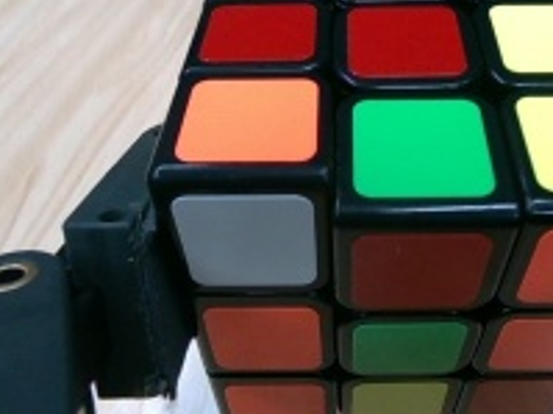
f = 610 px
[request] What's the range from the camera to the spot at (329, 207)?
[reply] I'd estimate 7.5 cm.
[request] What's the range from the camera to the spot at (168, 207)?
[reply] I'd estimate 7.7 cm.
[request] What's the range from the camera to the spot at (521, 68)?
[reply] I'd estimate 8.2 cm.
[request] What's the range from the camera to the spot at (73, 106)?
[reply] I'd estimate 28.5 cm.
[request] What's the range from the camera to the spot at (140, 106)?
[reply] I'd estimate 27.3 cm.
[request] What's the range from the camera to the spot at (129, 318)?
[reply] I'd estimate 8.1 cm.
